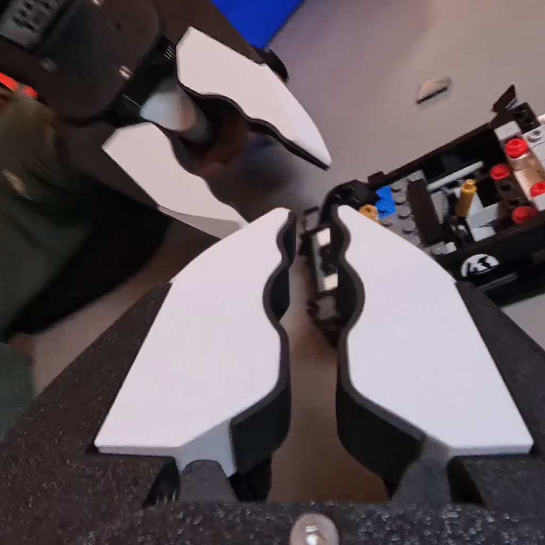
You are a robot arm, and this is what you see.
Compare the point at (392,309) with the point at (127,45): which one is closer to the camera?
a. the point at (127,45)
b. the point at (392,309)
b
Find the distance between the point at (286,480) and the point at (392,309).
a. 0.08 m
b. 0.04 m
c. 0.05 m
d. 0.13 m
d
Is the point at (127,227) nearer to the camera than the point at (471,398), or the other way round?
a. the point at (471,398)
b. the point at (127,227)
a
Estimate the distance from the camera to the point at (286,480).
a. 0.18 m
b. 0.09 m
a
